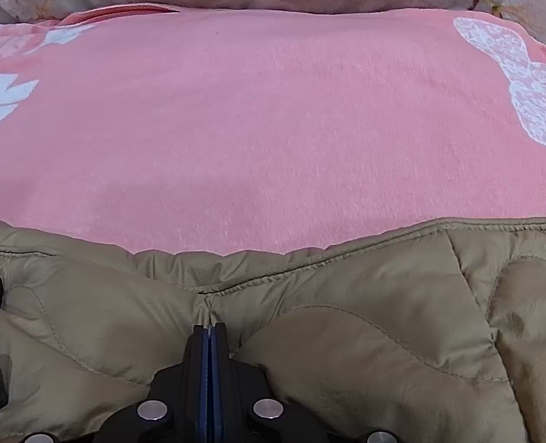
Relative to the camera, pixel (151, 167) sits at a depth of 21.2 centimetres.
Taking depth into account, pixel (75, 17) and pixel (482, 348) are 59.2 centimetres apart.
Pixel (75, 17) and pixel (67, 312) differ in depth, and the closer of them is pixel (67, 312).
The z-distance from the camera to pixel (482, 348) is 9.3 centimetres.
The distance between the lens and pixel (158, 27) is 37.0 centimetres.
From the viewpoint of this photo, pixel (176, 7) is 43.8 centimetres away.
Measured from the camera, pixel (403, 26) is 36.3 centimetres away.
